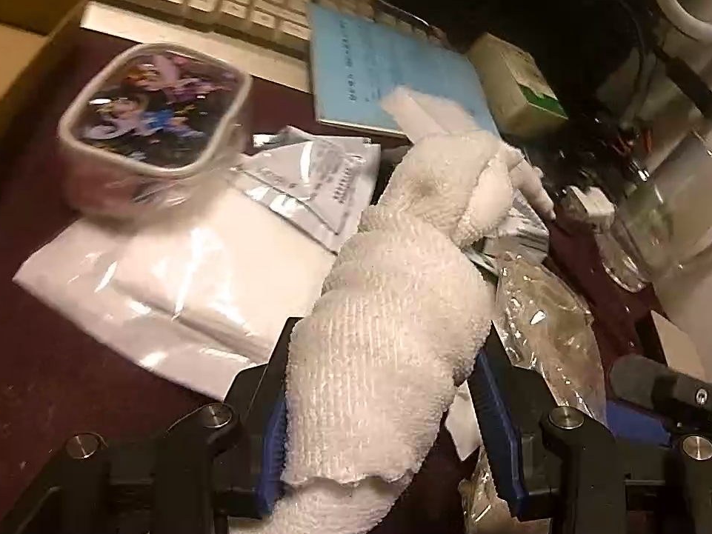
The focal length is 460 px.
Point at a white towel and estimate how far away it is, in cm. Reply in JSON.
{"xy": [386, 332], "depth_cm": 8.5}
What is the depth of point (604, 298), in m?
0.34
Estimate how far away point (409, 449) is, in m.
0.08
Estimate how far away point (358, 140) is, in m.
0.24
